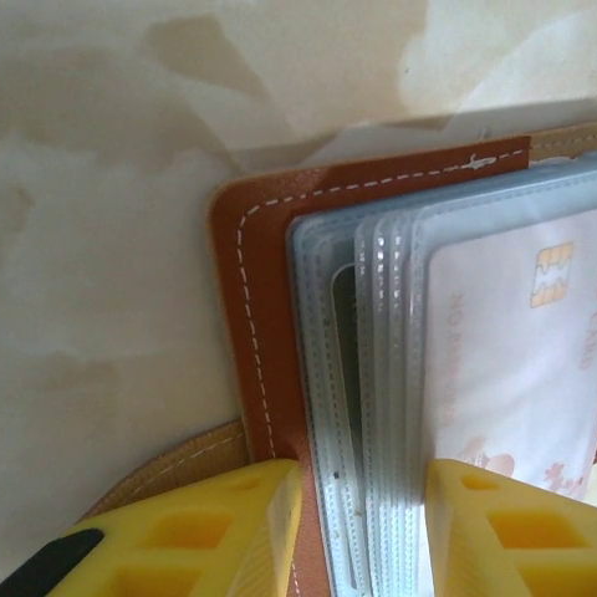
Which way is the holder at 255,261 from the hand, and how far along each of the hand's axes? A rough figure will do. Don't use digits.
left: one inch, up: two inches, back: zero inches

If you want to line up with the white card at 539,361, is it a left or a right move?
right

